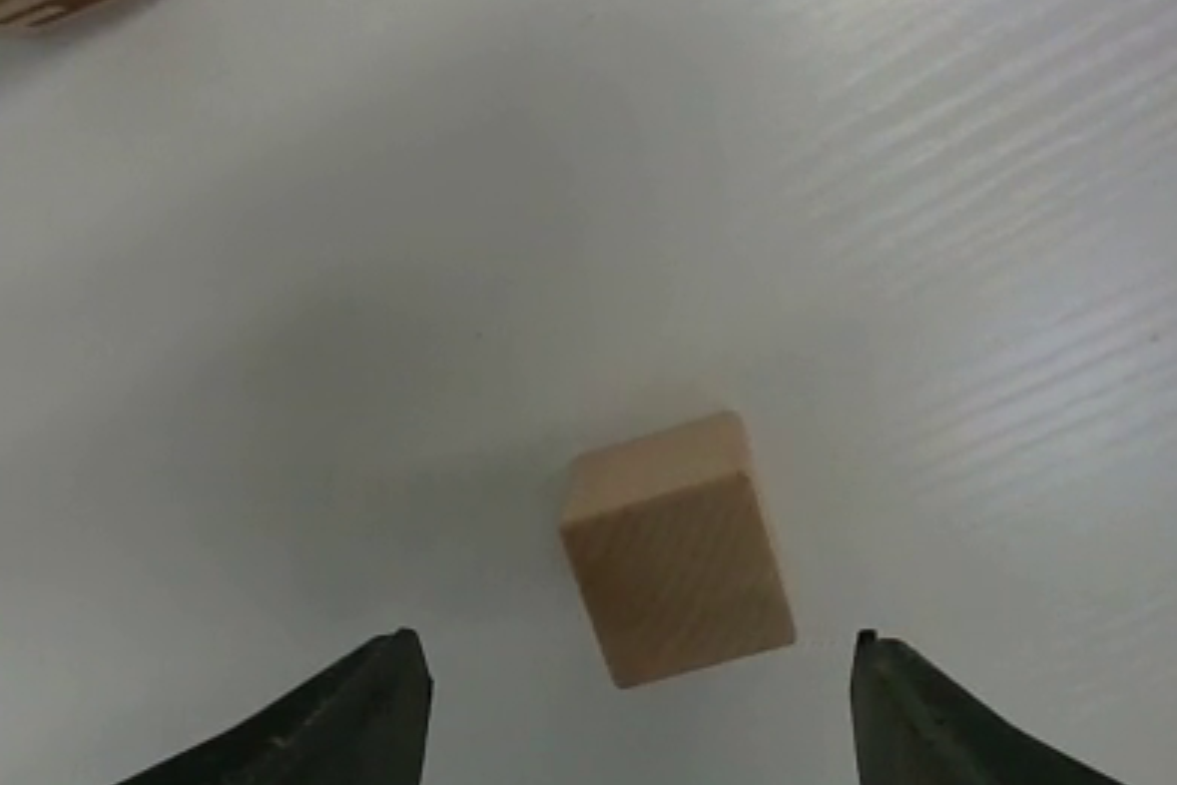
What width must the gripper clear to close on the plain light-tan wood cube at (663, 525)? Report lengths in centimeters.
I'd say 2.9 cm.
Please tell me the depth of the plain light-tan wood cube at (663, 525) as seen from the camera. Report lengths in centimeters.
17.4 cm, roughly.
